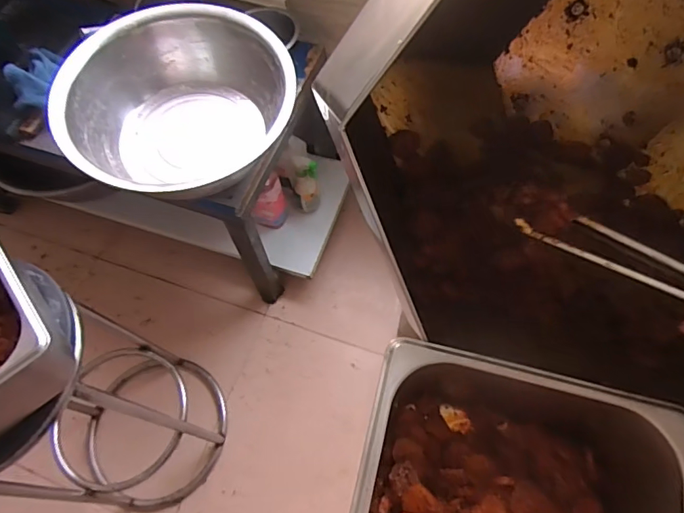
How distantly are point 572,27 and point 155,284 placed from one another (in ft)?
4.243

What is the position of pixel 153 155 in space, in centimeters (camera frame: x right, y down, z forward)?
(-40.0, -21.5, 101.8)

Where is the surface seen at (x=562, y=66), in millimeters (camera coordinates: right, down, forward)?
(284, -246, 629)

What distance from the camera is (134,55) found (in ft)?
3.316

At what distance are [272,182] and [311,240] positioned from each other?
0.220 metres

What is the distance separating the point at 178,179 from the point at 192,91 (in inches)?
8.40

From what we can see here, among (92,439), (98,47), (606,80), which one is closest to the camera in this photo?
(606,80)

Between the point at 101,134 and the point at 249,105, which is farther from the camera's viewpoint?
the point at 249,105

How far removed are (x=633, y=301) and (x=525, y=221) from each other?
0.219 meters

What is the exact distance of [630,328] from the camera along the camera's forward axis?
57.3cm

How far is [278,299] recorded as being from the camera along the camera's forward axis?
1.401 metres

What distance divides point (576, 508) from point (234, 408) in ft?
3.138

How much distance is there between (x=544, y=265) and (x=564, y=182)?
0.470ft

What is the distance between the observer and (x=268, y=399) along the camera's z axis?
4.303ft

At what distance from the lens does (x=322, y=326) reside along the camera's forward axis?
4.595 feet

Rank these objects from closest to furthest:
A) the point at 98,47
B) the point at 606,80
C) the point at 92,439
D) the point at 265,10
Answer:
the point at 606,80 < the point at 98,47 < the point at 265,10 < the point at 92,439

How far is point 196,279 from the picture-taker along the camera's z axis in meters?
1.484

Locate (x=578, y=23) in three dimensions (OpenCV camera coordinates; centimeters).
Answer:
(29.1, -28.7, 60.1)

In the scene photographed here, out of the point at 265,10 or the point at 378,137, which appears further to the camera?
the point at 265,10

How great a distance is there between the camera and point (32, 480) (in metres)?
1.327

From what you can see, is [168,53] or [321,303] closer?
[168,53]

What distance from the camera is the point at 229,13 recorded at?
0.990 metres

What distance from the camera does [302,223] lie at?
1375 mm
